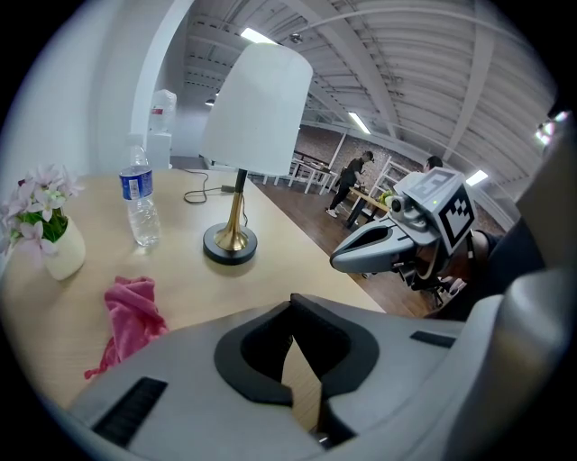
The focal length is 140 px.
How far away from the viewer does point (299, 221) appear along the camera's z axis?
230.9 cm

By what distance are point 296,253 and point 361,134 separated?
5566 millimetres

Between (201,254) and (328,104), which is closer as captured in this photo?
(201,254)

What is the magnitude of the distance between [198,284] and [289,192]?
3.336 m

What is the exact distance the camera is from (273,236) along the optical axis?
0.420m

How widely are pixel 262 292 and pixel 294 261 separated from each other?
0.129 meters

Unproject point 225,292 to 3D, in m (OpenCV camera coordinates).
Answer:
(-0.120, 0.123, 0.227)

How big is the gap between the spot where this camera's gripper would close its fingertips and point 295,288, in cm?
19.9

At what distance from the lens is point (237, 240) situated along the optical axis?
0.985 feet

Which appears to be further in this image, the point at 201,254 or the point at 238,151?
the point at 201,254

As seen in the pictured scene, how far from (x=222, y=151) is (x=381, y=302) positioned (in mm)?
2129

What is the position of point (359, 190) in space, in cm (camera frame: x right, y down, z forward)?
(148.0, -78.3, 267.0)

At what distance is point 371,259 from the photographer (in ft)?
0.476

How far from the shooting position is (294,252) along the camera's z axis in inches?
15.43

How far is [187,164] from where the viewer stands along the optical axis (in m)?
2.959

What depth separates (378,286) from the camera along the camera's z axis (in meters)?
1.677

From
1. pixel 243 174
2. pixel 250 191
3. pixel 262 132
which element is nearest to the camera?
pixel 262 132

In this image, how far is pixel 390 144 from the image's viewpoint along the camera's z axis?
3.487 metres

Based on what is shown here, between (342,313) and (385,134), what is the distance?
216.89 inches

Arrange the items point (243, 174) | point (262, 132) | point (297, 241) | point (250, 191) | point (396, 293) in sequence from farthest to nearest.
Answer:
point (396, 293) > point (250, 191) > point (297, 241) > point (243, 174) > point (262, 132)

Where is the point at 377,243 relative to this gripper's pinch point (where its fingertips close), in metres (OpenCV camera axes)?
(0.102, -0.033, 0.043)

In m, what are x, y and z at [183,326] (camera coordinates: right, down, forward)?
(-0.164, 0.154, 0.149)

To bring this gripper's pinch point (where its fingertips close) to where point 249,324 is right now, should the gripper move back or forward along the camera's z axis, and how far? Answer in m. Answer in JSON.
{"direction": "back", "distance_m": 0.046}

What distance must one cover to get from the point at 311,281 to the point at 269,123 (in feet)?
1.079

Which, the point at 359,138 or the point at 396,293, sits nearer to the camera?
the point at 396,293

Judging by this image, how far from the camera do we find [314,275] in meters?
0.340

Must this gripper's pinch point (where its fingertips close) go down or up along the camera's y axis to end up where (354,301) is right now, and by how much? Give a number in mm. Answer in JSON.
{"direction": "down", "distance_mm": 139}
